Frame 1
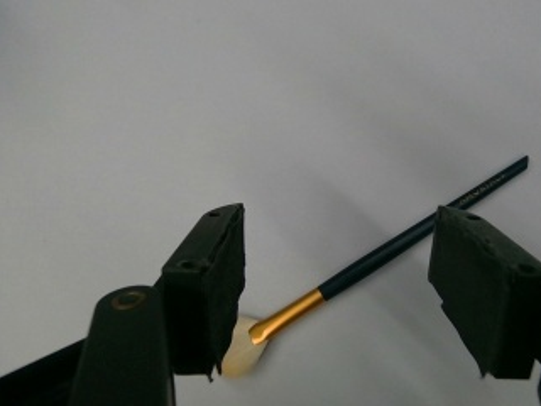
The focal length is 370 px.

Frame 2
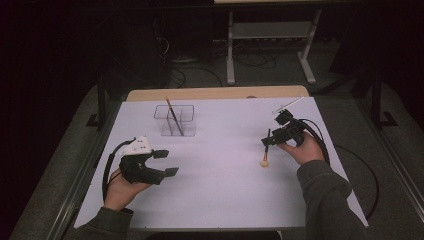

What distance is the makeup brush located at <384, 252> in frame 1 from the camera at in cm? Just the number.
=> 15.4
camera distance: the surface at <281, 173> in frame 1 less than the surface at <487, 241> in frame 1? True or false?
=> false
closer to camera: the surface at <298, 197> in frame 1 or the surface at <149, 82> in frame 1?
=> surface at <298, 197> in frame 1
